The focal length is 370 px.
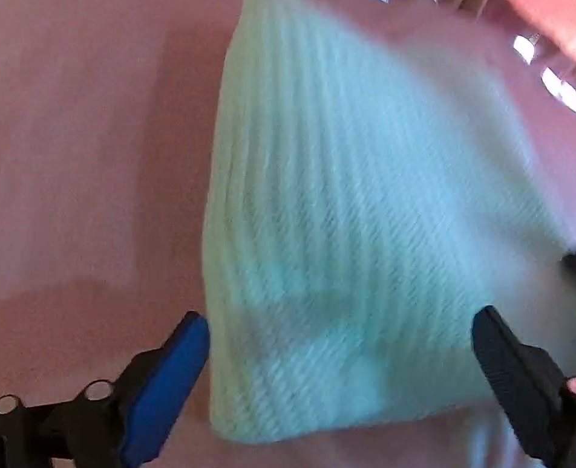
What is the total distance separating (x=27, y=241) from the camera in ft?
0.494

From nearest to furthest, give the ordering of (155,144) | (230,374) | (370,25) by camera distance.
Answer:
1. (230,374)
2. (155,144)
3. (370,25)

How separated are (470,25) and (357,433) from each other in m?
0.598

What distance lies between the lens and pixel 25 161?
0.165 m

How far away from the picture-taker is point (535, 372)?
69 millimetres

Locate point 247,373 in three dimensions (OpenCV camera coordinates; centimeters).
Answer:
(-1.5, 5.0, 12.5)

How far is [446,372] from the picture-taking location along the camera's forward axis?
0.142 meters

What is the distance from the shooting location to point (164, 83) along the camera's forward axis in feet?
0.727

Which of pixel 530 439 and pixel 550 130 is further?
pixel 550 130

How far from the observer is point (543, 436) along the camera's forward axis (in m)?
0.059

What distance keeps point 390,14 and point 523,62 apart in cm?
32.5

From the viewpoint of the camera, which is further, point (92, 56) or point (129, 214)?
point (92, 56)

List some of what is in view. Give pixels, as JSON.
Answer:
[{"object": "small white knitted garment", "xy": [340, 191]}, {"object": "pink cloth", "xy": [7, 179]}]

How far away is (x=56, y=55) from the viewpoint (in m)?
0.201

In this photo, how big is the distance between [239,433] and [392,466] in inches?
3.97

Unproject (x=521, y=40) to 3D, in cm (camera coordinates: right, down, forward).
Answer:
(40.9, -34.5, 49.9)

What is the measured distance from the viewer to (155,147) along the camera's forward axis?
0.200m

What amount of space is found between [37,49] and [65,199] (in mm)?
132
